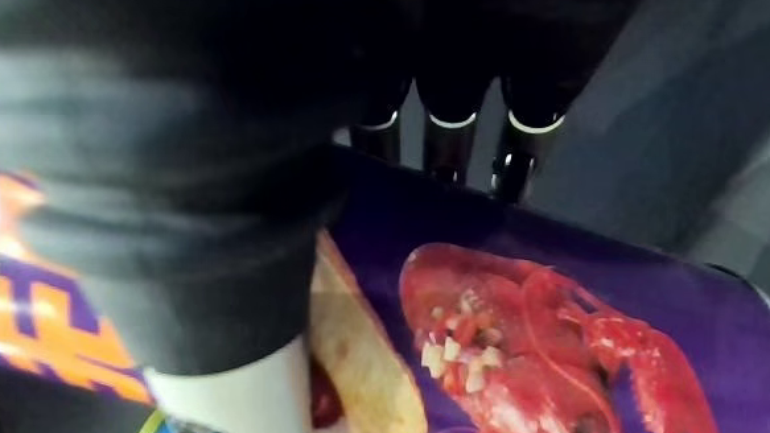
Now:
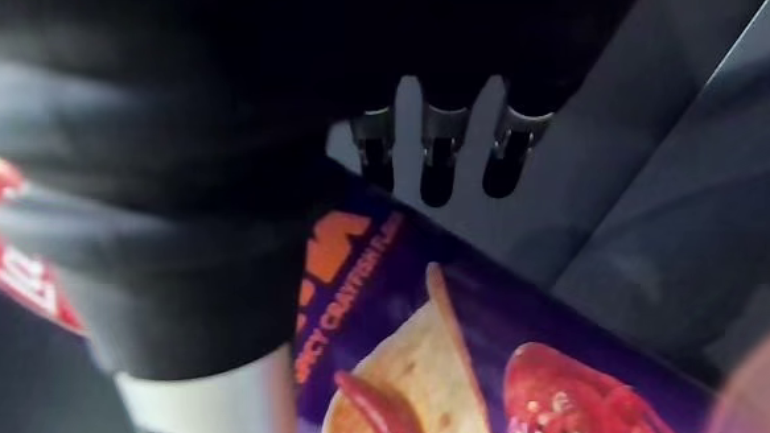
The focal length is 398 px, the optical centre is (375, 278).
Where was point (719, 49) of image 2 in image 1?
out of view
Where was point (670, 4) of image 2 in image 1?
out of view
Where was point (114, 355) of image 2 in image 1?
on the gripper
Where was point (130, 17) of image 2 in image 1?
on the gripper
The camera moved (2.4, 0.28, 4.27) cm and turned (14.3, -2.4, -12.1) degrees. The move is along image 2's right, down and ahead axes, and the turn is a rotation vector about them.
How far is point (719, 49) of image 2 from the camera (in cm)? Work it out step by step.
Same point in image 1: out of view, so can't triangulate
Estimated depth ≈ 24.7 cm
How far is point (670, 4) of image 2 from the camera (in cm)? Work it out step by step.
Same point in image 1: out of view, so can't triangulate
Estimated depth ≈ 24.9 cm
